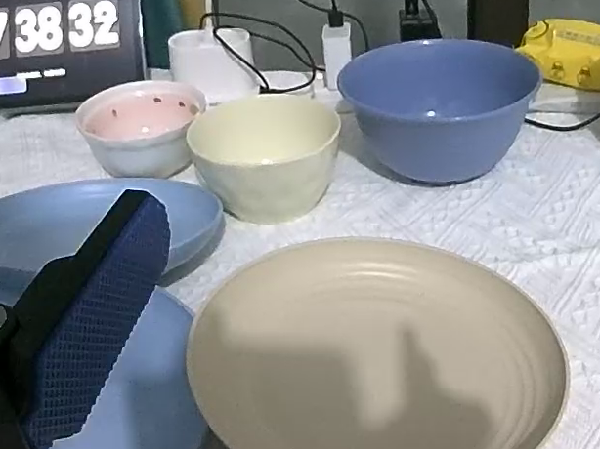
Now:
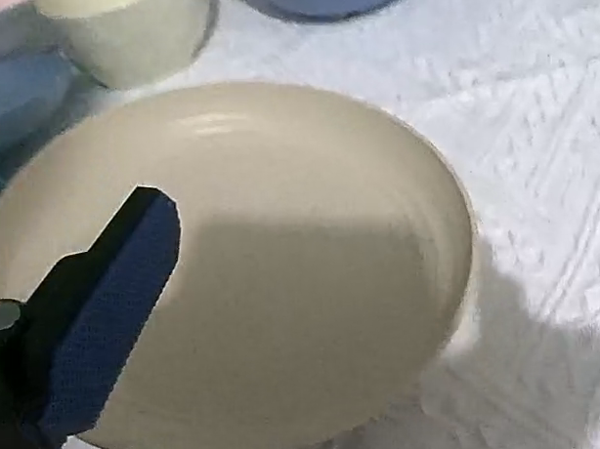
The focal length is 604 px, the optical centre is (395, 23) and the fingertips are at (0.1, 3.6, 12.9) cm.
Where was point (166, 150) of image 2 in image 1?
[322, 287]
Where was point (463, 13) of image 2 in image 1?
[542, 190]
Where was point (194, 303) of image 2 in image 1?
[354, 402]
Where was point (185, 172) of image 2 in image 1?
[339, 306]
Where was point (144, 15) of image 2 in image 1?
[290, 171]
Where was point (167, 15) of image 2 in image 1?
[311, 174]
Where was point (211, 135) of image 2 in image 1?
[359, 278]
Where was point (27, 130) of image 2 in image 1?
[193, 256]
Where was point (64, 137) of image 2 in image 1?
[244, 271]
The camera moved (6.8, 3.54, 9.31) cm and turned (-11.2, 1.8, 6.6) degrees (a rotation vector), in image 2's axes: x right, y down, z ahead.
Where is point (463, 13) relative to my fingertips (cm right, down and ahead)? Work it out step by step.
In image 1: (542, 190)
Lens distortion: too large to triangulate
Depth by eye ≈ 38.6 cm
Right of the camera = (x - centre x) × depth / focal length = (463 - 395) × 38.6 / 604 = 4.3 cm
Down from the camera = (y - centre y) × depth / focal length = (13 - 23) × 38.6 / 604 = -0.6 cm
Offset = (right, down, depth) - fingertips = (4.3, -0.6, 38.6) - (0.1, 3.6, 12.9) = (4.2, -4.2, 25.7) cm
Between the fingers? no
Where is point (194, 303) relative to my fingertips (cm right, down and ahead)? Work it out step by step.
In image 1: (354, 402)
Lens distortion: too large to triangulate
Depth by eye ≈ 21.0 cm
Right of the camera ≈ -7.9 cm
Down from the camera ≈ 11.0 cm
Offset = (right, down, depth) - fingertips = (-7.9, 11.0, 21.0) - (0.1, 3.6, 12.9) = (-8.0, 7.4, 8.1) cm
Between the fingers? no
